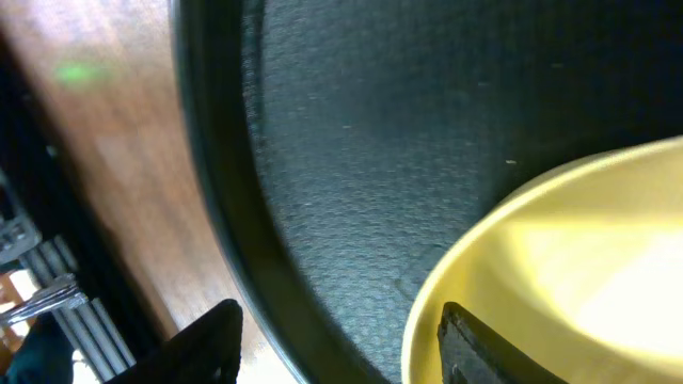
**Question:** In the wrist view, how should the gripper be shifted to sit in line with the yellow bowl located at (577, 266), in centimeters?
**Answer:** right 7.3 centimeters; up 0.7 centimeters

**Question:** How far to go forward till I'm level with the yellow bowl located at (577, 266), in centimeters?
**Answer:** approximately 1.4 centimeters

